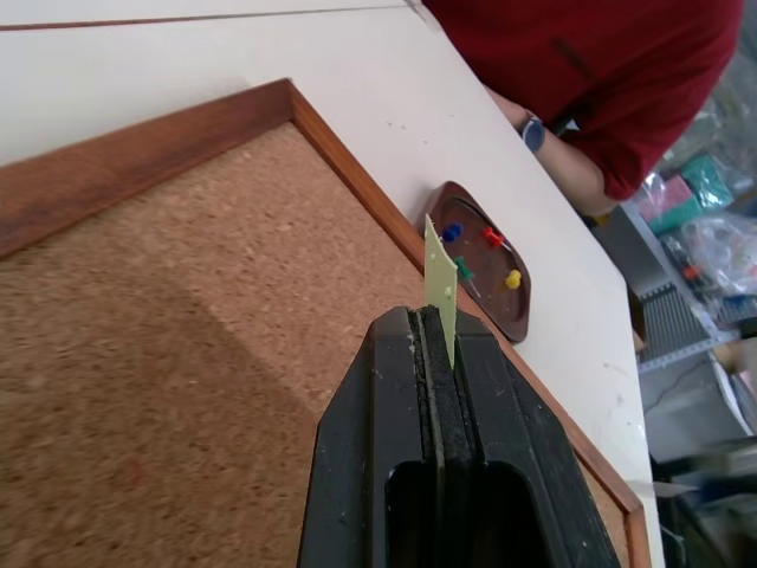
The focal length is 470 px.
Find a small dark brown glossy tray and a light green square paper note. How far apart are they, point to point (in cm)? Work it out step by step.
Small dark brown glossy tray: at (516, 310), depth ≈ 28.9 cm
Light green square paper note: at (441, 281), depth ≈ 9.2 cm
Gap in the image plane ≈ 7.5 cm
Depth gap = 28.9 − 9.2 = 19.7 cm
Total distance = √(gap in the image plane² + depth gap²) = √(7.5² + 19.7²) = 21.1 cm
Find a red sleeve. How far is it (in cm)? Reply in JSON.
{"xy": [590, 71], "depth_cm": 61.5}
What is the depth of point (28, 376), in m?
0.095
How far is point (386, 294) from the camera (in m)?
0.193
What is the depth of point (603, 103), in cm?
66.3
